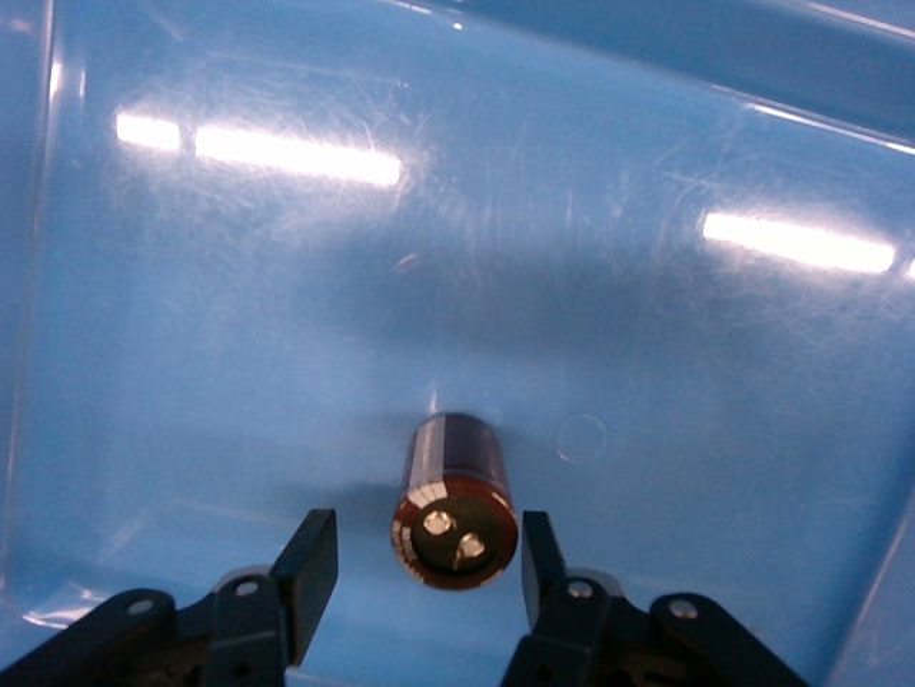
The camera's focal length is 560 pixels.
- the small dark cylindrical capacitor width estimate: 0.026 metres
